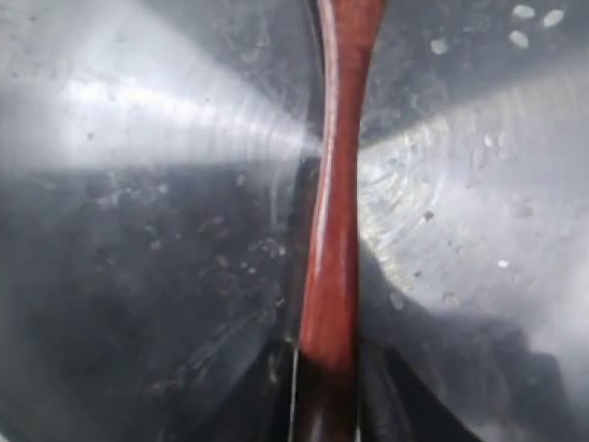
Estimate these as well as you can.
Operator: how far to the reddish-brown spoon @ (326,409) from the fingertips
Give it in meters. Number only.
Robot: 0.013
